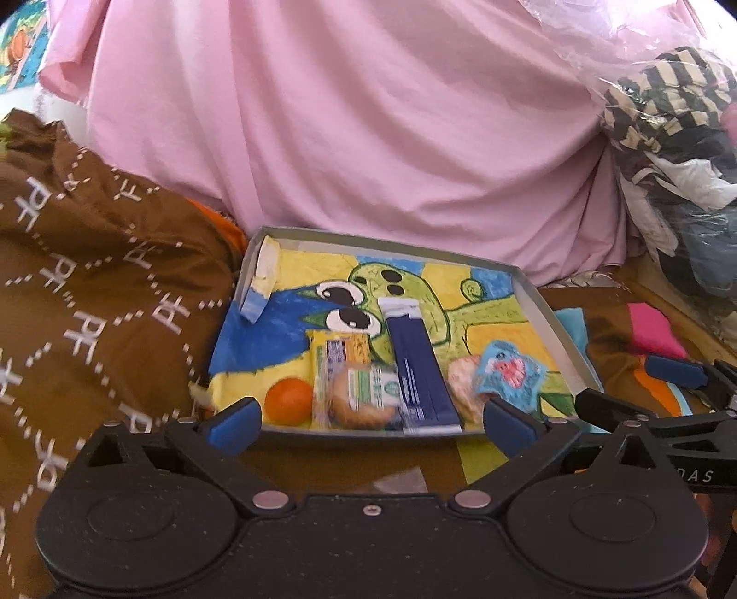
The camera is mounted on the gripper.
The shallow tray at (542, 316) appears at a camera distance of forty centimetres.
The camera is separated from the spot at pixel (603, 154) by forty-seven centimetres.
The 3D distance between the spot at pixel (585, 222) and the light blue wrapper at (509, 373) comes to forty centimetres.
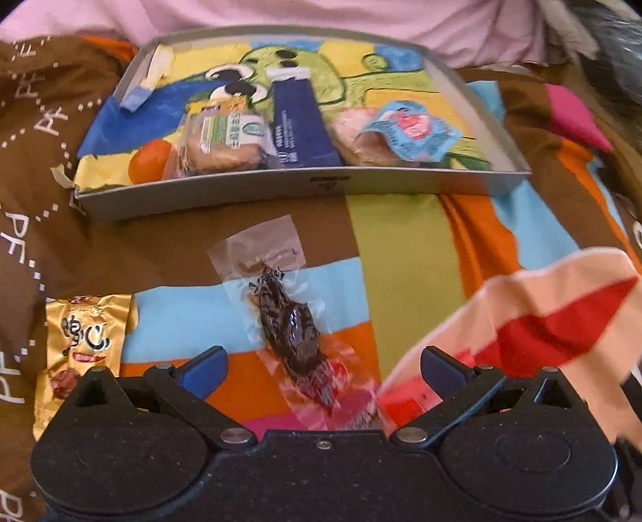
The gold snack packet at (80, 349) appears at a camera distance of twelve centimetres.
The camera is separated from the shallow grey tray at (280, 186) by eighteen centimetres.
The 3D distance between the green-labelled bun packet at (226, 140) and the shallow grey tray at (280, 186) comes to four centimetres.
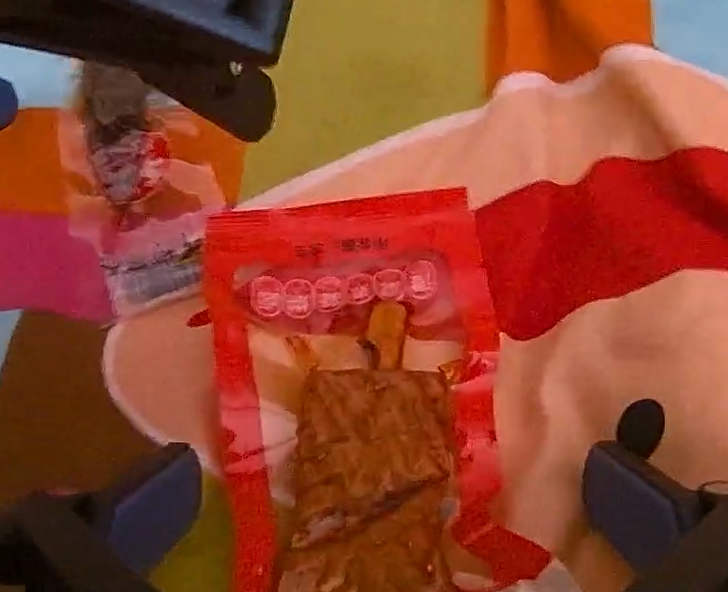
The spot at pixel (68, 244) appears at a camera distance of twenty-one centimetres.
The camera is separated from the spot at pixel (707, 164) by eighteen centimetres.
The 3D distance between the spot at pixel (374, 220) and the spot at pixel (68, 244) comes to ten centimetres.
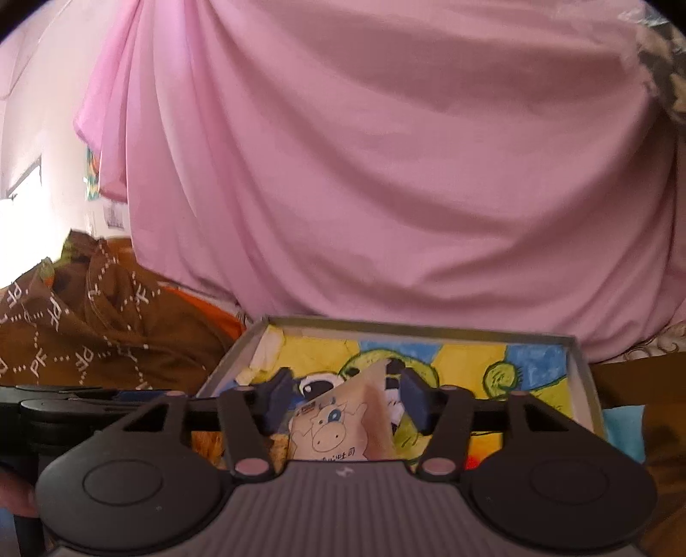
The cream snack packet at (339, 424) appears at a camera distance of twenty-two centimetres.
The camera is separated from the spot at pixel (408, 201) by thirty centimetres.
The 3D distance between the spot at pixel (256, 262) and the cream snack packet at (339, 424) comes to twenty-three centimetres.
